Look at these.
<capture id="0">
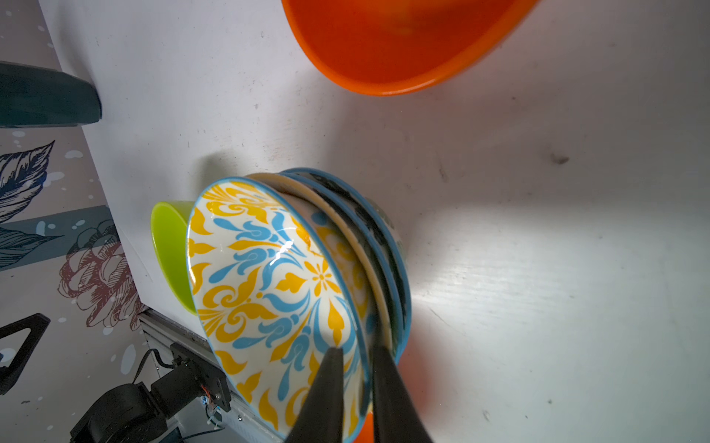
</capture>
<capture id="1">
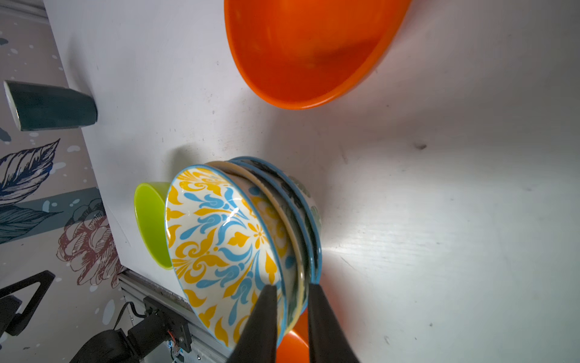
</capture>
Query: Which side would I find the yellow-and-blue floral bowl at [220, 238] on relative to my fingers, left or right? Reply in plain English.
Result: Easy: left.
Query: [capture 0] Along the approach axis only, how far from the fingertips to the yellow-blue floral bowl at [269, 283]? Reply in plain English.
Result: I'd say 6.6 centimetres.
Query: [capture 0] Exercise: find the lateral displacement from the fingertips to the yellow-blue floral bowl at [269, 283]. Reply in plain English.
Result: My estimate is 5.8 centimetres to the left.
